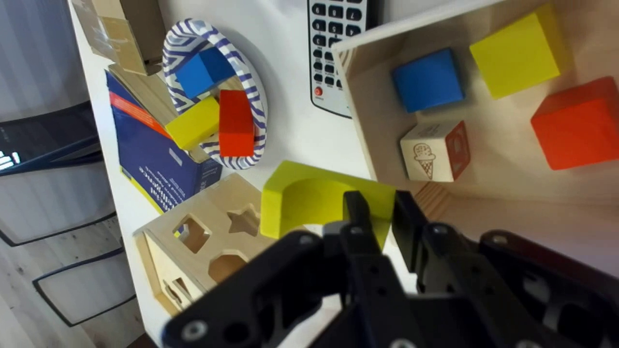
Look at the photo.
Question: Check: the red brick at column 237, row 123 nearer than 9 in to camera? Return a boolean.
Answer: False

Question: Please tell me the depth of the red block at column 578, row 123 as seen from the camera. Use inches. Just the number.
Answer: 6.6

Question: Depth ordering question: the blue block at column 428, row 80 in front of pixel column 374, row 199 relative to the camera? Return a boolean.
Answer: False

